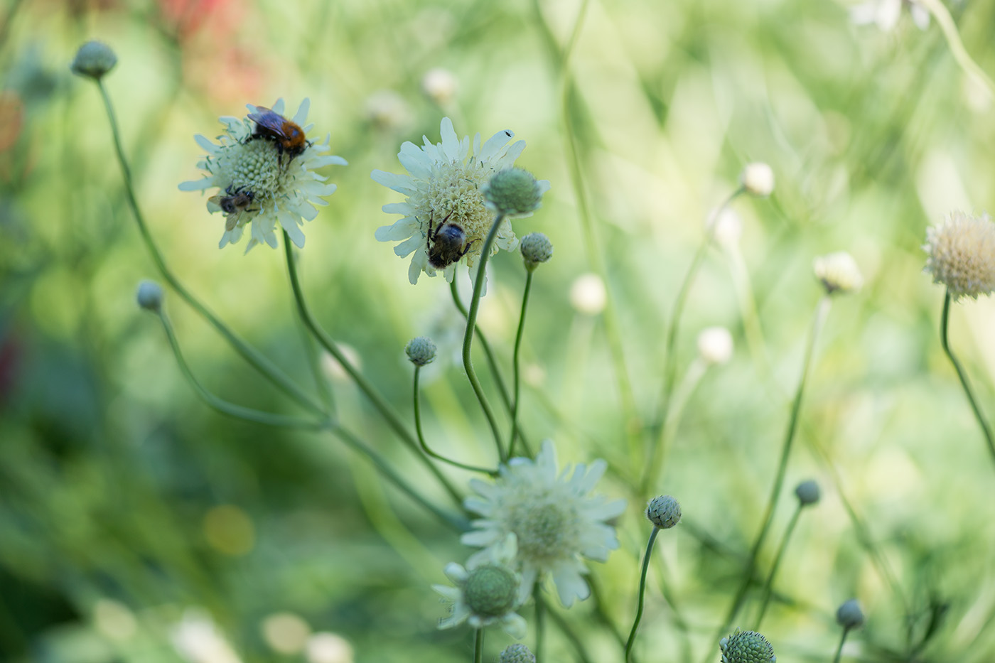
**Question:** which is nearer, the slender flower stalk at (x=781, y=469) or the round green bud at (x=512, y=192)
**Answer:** The round green bud, it seems.

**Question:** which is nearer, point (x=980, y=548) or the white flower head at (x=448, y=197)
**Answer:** The white flower head at (x=448, y=197), it seems.

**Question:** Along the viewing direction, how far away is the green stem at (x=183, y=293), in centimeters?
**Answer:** About 32 centimeters.

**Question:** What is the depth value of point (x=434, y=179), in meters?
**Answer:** The depth is 0.29 meters.

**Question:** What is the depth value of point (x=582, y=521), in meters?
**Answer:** It's roughly 0.29 meters from the lens.

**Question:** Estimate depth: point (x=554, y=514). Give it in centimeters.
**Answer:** 29 centimeters or so.

